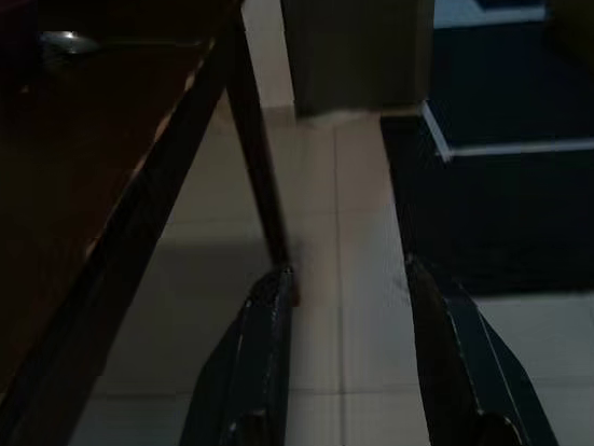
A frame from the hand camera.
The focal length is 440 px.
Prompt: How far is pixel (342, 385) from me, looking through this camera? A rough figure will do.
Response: 86 cm

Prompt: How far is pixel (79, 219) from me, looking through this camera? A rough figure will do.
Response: 26 cm

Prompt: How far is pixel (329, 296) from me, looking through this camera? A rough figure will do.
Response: 103 cm

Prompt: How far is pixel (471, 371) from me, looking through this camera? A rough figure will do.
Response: 7 cm

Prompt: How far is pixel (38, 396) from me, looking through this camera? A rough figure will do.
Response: 20 cm

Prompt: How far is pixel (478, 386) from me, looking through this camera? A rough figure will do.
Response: 7 cm

